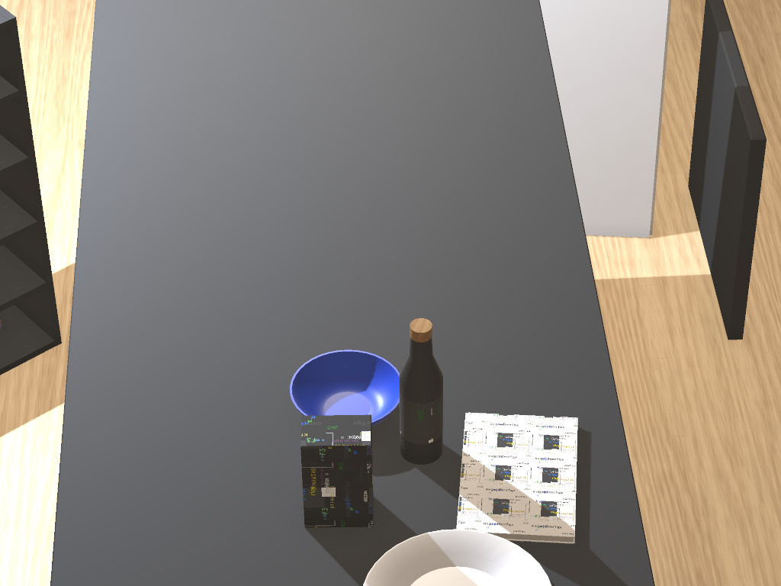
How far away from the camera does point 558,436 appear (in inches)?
124.50

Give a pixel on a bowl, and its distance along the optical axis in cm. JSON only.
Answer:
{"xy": [346, 385], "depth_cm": 325.8}

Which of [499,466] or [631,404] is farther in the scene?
[631,404]

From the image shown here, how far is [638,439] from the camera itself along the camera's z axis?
4.462 metres

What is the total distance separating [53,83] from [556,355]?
2432mm

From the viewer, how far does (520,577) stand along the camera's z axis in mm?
2961

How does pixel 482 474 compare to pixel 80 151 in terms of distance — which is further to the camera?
pixel 80 151

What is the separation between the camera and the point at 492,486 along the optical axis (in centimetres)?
308.8

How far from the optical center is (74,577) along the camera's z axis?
9.794 ft

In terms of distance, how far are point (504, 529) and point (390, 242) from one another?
2.135 ft

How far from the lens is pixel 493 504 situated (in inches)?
120.52

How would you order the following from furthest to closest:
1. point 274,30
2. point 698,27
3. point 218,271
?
1. point 698,27
2. point 274,30
3. point 218,271

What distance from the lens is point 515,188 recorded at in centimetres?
361.8

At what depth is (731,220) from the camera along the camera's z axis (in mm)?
4586

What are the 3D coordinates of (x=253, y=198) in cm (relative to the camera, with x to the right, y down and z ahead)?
(-21.9, -15.2, 360.7)

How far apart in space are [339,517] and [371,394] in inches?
10.38

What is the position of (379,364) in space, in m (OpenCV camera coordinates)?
(-0.016, 0.103, 3.250)

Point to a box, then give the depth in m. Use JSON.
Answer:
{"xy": [337, 471], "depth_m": 2.981}

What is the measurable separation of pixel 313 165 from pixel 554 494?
33.16 inches
